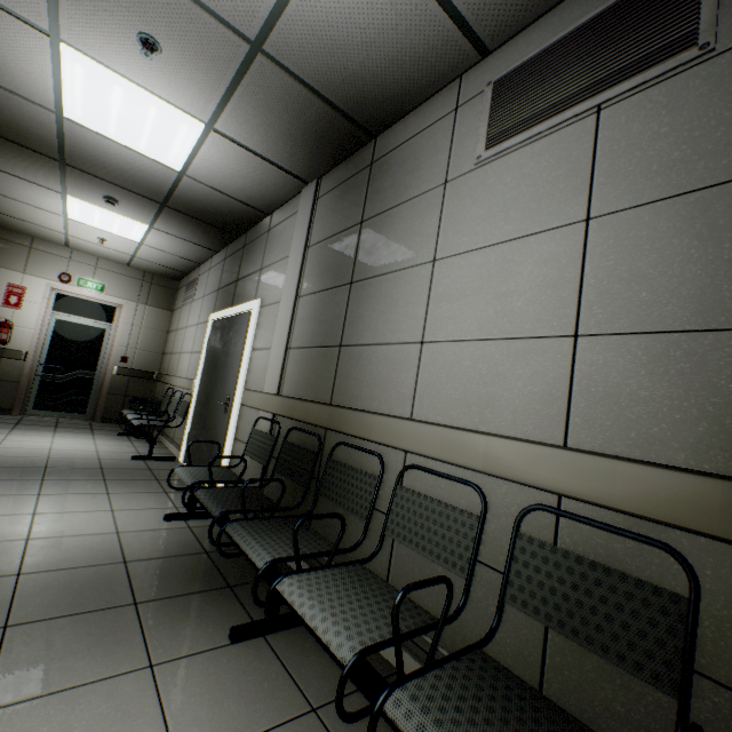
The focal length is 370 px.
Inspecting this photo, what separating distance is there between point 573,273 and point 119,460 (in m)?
5.45

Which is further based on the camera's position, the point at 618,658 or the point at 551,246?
the point at 551,246

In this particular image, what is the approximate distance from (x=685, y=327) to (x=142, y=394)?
29.6 ft

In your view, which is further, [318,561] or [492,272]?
[318,561]

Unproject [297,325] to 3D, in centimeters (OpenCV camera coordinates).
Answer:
(-62, -37, 331)

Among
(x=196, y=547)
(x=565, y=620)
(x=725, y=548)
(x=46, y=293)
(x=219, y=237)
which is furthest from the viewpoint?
(x=46, y=293)

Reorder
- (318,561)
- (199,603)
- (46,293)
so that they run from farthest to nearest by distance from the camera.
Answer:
(46,293) > (318,561) > (199,603)

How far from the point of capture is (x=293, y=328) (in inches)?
133

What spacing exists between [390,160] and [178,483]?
397 centimetres

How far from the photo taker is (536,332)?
157 centimetres

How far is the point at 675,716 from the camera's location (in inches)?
40.7

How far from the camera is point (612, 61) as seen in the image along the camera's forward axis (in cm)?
152

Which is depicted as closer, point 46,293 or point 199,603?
point 199,603

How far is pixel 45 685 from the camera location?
4.48 feet

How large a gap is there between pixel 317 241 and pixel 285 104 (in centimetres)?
103

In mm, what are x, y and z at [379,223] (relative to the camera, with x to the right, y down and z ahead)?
(95, -1024, 2633)

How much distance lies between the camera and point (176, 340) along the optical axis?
7277mm

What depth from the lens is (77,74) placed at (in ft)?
8.95

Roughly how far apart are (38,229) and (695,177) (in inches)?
340

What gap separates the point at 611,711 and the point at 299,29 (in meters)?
3.38

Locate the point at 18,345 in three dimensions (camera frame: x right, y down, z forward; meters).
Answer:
(-6.38, -0.37, 6.73)

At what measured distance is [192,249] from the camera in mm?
6086

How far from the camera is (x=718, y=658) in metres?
0.99
